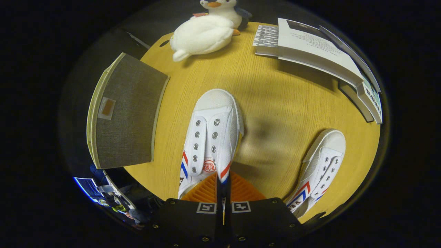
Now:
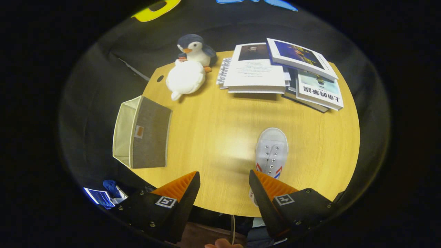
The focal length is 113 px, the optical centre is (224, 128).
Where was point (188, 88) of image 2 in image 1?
[204, 44]
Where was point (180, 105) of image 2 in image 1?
[185, 70]
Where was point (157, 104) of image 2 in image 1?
[147, 66]
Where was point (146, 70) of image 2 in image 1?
[151, 39]
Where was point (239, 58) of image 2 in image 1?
[291, 27]
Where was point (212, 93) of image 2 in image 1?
[241, 58]
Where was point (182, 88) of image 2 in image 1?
[193, 44]
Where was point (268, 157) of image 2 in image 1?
[324, 174]
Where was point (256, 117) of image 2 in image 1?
[310, 106]
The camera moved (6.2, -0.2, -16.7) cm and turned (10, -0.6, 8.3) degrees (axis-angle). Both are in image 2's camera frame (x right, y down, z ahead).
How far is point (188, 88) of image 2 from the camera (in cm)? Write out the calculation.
Same point in image 1: (204, 44)
Lens distortion: too large to triangulate
Depth by eye ~ 36.4 cm
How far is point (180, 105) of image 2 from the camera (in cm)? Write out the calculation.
Same point in image 1: (185, 70)
Lens distortion: too large to triangulate
Depth by eye ~ 44.1 cm
